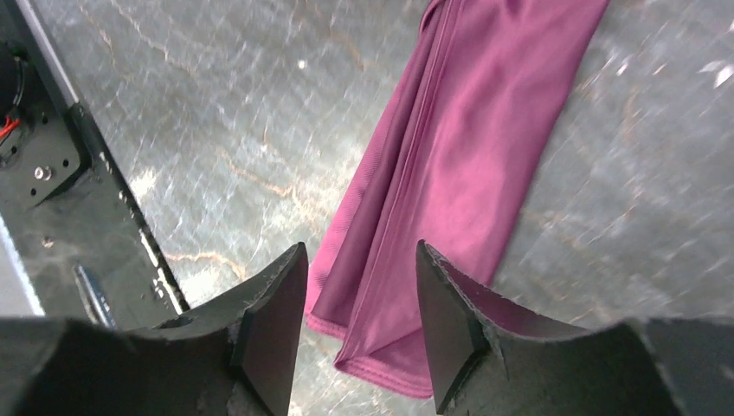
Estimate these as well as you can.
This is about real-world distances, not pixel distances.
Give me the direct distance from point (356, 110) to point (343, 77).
23 millimeters.
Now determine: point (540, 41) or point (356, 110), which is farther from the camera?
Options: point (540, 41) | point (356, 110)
point (356, 110)
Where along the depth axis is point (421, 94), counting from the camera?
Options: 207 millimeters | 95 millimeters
207 millimeters
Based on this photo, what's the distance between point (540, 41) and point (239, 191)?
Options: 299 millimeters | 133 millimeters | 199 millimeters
199 millimeters
